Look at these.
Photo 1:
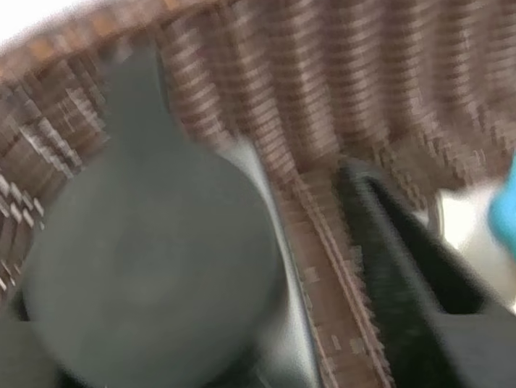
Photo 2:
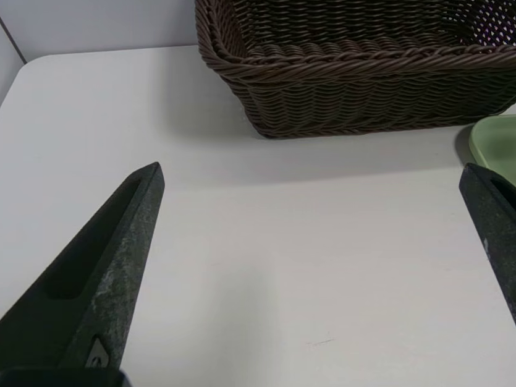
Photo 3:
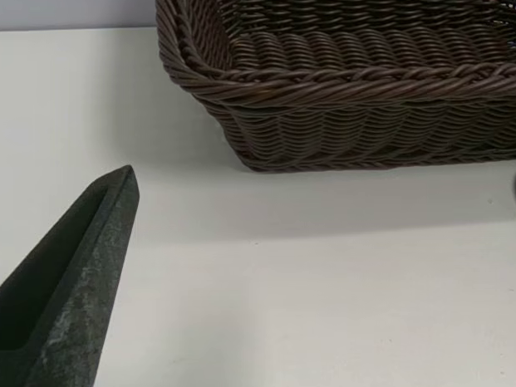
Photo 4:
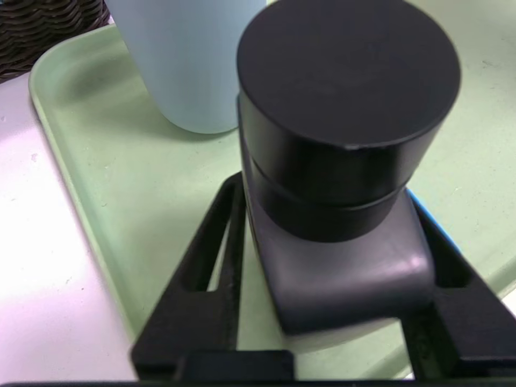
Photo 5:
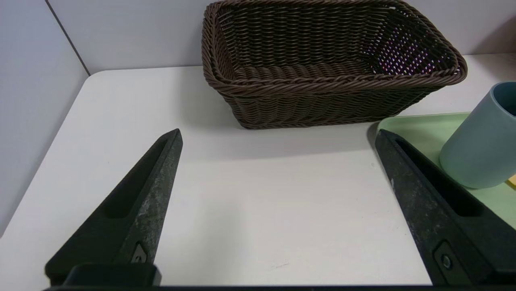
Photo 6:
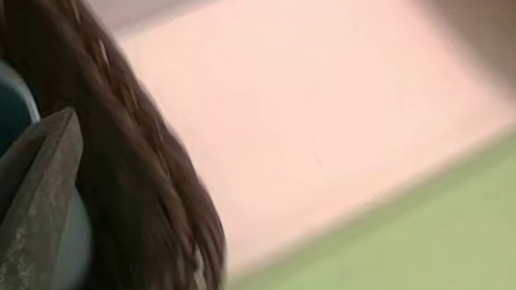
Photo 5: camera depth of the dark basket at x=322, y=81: 10.4 inches.
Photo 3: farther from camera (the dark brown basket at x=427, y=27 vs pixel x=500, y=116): The dark brown basket at x=427, y=27.
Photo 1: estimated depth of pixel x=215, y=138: 6.9 inches.
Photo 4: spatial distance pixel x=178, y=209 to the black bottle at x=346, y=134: 6.0 inches.
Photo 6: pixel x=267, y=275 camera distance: 11.5 inches.
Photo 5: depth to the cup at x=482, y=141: 10.0 inches.
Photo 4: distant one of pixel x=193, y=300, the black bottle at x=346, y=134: Pixel x=193, y=300.
